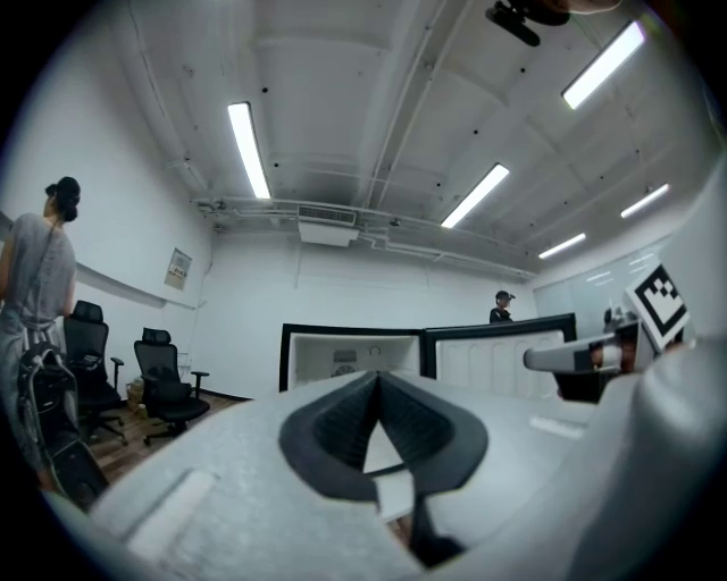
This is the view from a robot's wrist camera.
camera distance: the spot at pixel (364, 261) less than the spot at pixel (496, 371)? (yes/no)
No.
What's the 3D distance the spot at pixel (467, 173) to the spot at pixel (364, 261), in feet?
7.7ft.
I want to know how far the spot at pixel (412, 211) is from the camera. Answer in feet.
10.3ft.
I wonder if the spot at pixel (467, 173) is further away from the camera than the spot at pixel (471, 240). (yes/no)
No.
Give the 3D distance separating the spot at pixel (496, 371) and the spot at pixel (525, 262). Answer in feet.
18.6ft.
